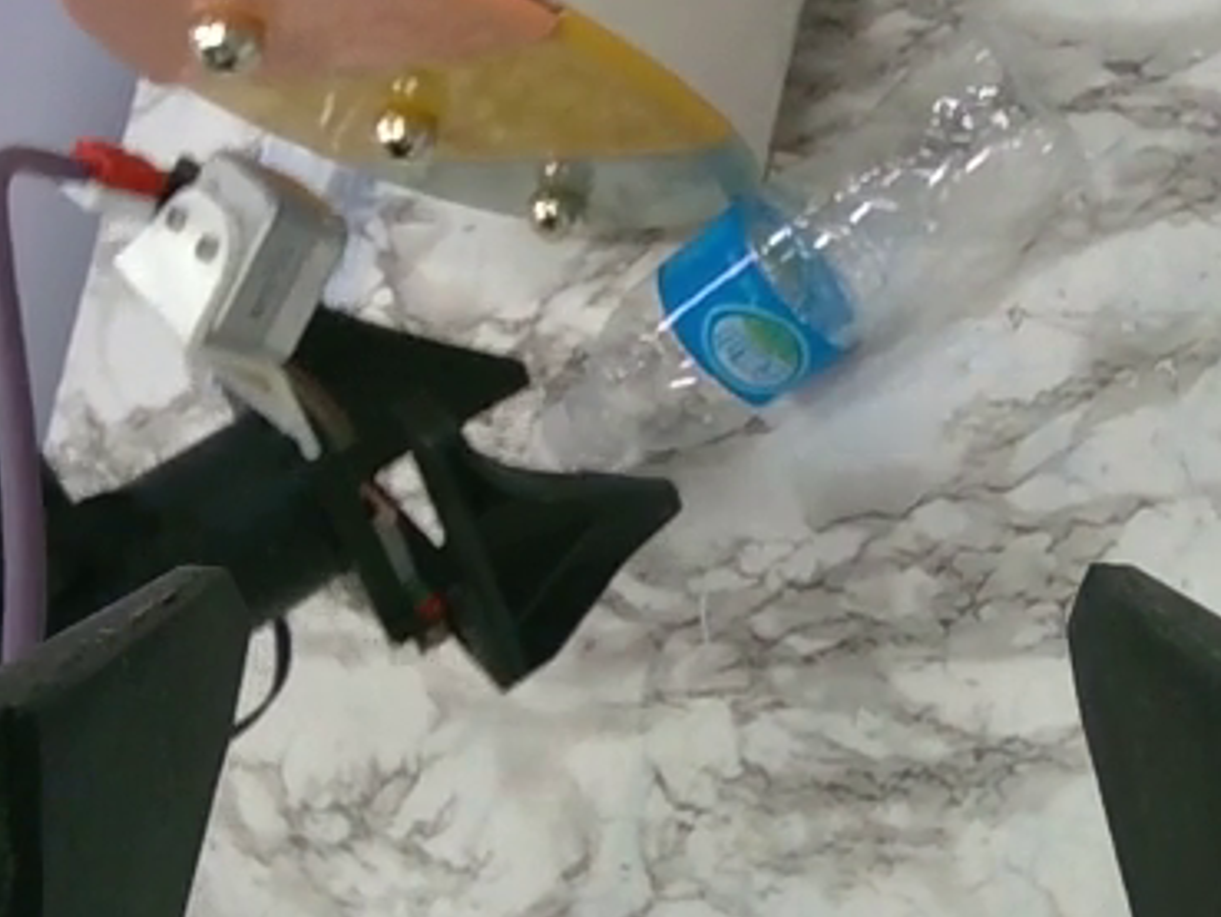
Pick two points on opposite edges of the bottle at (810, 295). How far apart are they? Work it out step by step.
True size ≈ 6.7 cm
Edges: (740, 199), (851, 351)
Size in pixels = √((851 - 740)² + (351 - 199)²) = 188 px
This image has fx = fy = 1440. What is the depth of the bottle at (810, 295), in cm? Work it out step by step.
Distance = focal length × true size / size in pixels = 1440 × 6.7 / 188 = 51.3 cm
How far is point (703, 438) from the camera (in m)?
0.560
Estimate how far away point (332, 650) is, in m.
0.663
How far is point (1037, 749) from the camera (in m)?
0.445
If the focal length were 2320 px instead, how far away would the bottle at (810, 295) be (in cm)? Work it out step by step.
Distance = focal length × true size / size in pixels = 2320 × 6.7 / 188 = 82.7 cm
